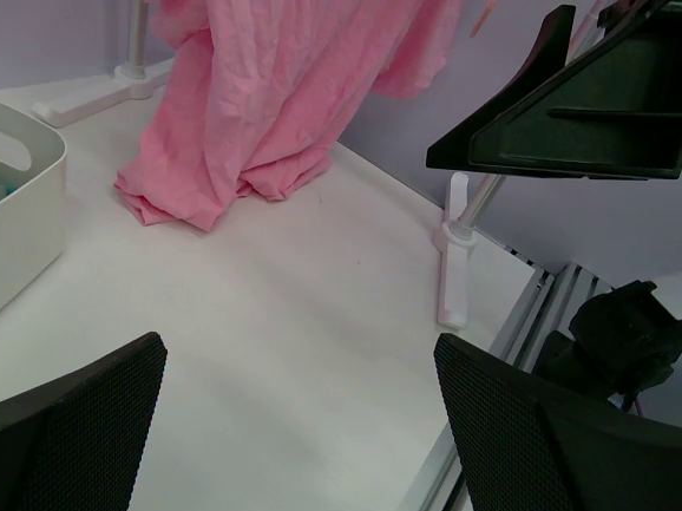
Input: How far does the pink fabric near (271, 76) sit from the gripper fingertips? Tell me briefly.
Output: approx 42.7 centimeters
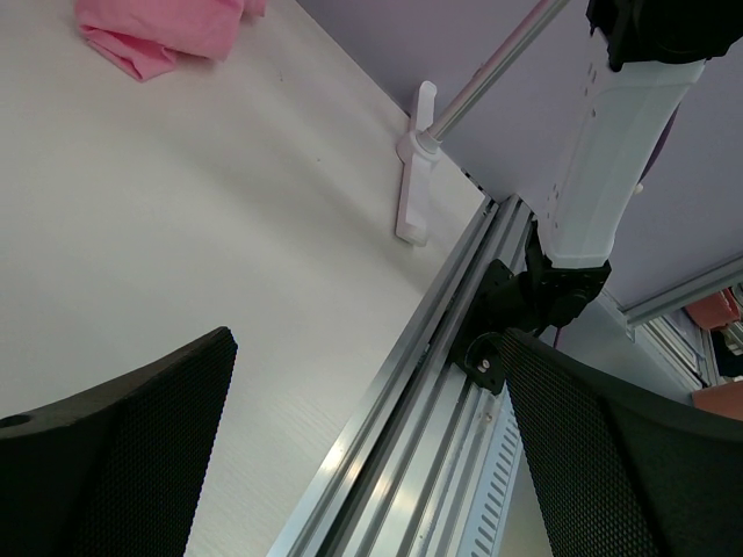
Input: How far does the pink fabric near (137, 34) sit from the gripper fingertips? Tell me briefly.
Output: approx 39.4 centimeters
